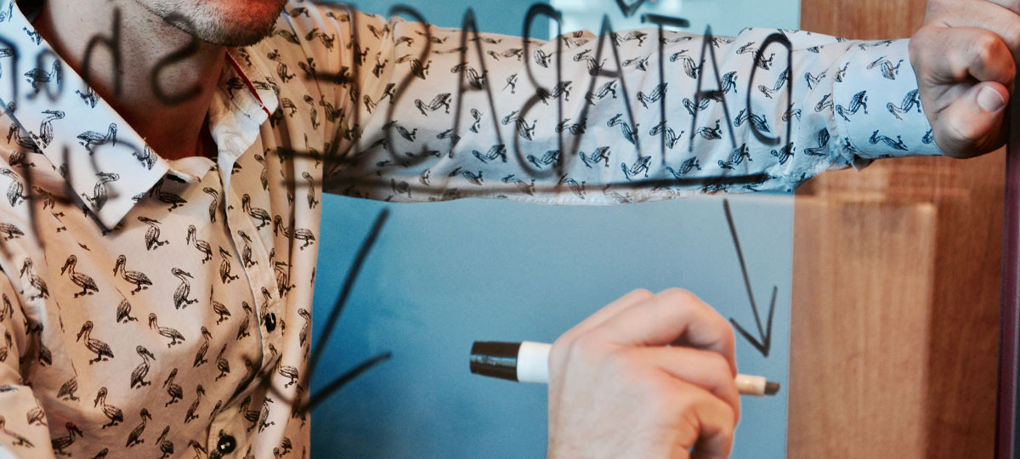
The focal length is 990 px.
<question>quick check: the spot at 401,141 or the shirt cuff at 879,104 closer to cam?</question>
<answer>the shirt cuff at 879,104</answer>
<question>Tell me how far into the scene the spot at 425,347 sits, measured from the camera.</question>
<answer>~0.791 m</answer>
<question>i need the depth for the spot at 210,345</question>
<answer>~0.784 m</answer>
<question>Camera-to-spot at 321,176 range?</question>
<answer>~0.859 m</answer>
